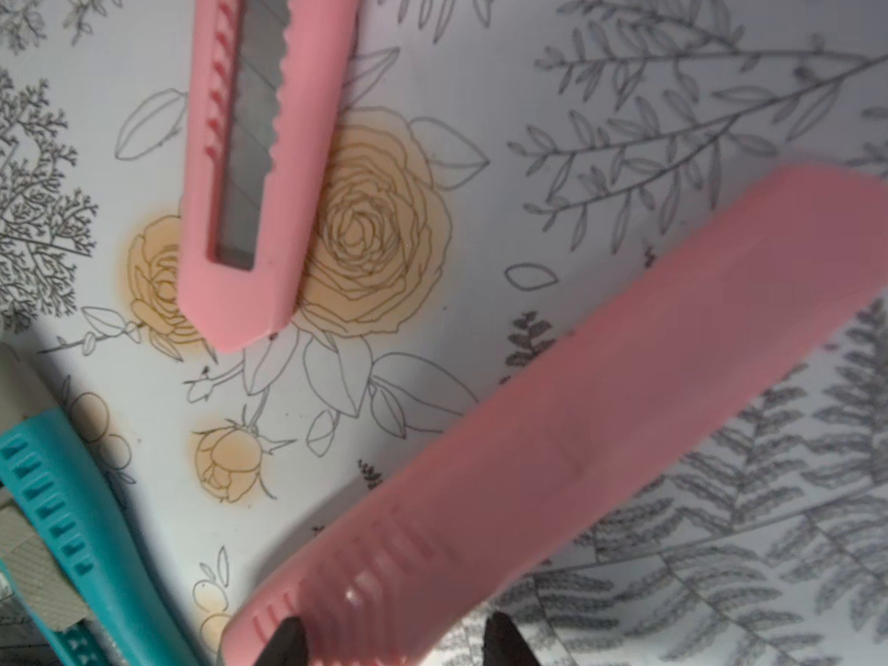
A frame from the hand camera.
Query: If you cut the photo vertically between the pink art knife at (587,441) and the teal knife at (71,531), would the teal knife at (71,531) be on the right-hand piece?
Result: no
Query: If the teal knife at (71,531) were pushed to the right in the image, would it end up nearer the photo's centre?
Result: yes
